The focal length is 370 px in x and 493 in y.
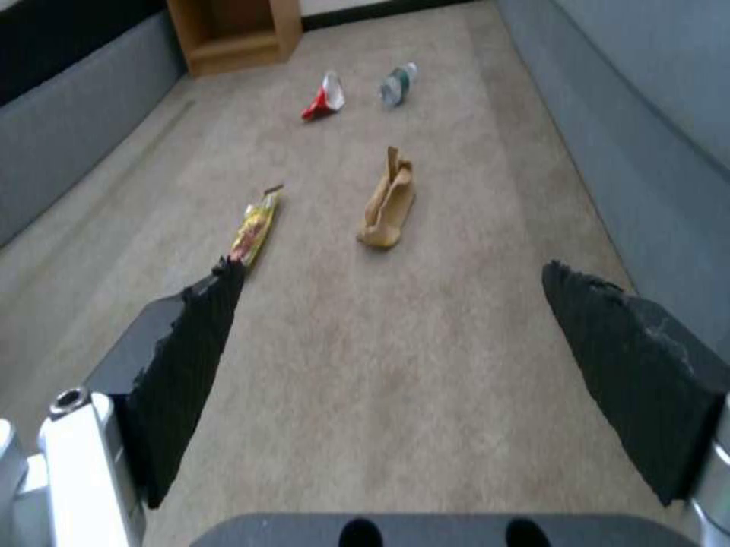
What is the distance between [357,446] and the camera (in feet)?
1.38

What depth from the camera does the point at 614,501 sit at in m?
0.35

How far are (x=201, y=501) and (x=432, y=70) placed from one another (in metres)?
1.03

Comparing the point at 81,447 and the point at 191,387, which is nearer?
the point at 81,447

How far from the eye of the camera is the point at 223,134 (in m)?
1.05

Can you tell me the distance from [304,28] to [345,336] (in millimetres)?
1430

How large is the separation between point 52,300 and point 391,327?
64.2 cm

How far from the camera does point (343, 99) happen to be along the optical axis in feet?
3.46

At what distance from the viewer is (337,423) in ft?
1.45

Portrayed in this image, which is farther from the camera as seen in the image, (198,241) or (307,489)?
(198,241)

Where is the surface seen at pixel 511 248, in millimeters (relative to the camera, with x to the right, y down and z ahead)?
(229, -33, 582)

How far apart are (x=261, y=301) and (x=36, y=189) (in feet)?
2.40

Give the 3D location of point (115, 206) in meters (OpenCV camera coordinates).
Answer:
(-0.601, -0.127, 0.885)

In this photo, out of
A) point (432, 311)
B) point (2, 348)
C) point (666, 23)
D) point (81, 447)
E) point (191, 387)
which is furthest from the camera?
point (2, 348)

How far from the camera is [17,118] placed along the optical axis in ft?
2.85

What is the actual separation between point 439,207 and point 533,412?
34.3 centimetres

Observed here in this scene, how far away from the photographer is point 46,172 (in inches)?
36.30

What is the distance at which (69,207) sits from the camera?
0.92 meters

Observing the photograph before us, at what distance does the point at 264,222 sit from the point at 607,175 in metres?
0.58

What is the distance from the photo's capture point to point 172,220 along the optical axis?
0.80m

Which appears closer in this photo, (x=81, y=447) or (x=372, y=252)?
(x=81, y=447)

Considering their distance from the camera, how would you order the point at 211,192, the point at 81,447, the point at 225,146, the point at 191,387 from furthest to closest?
the point at 225,146 → the point at 211,192 → the point at 191,387 → the point at 81,447

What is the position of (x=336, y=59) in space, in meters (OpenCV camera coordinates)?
(-0.105, -0.580, 1.316)
